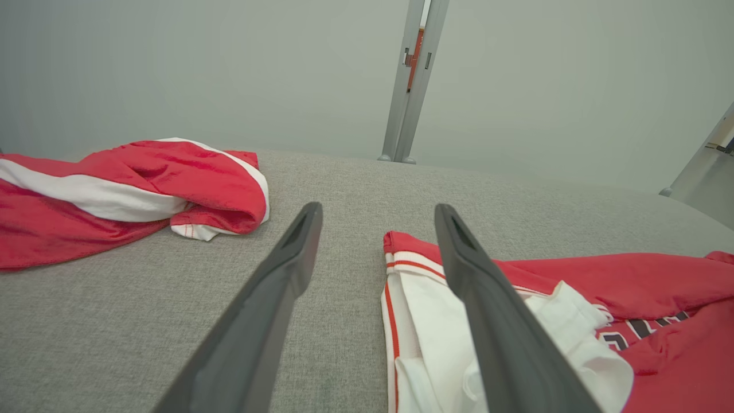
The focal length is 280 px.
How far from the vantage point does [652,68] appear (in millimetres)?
675

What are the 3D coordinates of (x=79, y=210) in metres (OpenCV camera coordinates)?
(-0.214, 0.010, 0.201)

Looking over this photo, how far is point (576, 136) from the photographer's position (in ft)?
2.51

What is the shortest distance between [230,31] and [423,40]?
0.41 metres

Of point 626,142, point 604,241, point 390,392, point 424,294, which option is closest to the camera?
point 390,392

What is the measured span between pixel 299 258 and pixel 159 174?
0.21m

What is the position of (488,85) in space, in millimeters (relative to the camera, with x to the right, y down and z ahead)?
(294, -270, 667)

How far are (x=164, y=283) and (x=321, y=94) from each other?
0.55 m

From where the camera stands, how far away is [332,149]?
2.387 ft

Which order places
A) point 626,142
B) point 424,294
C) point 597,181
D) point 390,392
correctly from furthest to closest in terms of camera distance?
point 597,181 → point 626,142 → point 424,294 → point 390,392

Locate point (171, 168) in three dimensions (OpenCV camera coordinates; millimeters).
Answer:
(-159, -24, 226)

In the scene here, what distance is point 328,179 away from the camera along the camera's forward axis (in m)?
0.34

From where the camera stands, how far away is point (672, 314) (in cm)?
22.7

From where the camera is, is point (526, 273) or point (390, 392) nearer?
point (390, 392)

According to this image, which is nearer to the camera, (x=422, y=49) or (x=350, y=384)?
(x=350, y=384)

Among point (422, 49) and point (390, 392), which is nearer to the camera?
point (390, 392)

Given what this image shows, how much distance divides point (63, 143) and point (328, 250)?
852mm

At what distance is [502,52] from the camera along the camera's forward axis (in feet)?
2.06

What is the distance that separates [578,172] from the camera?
83.5 centimetres

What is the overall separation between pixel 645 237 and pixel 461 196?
0.796 feet

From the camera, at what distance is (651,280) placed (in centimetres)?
24.0

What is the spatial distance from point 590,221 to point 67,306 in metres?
0.51

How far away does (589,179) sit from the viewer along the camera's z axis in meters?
0.85
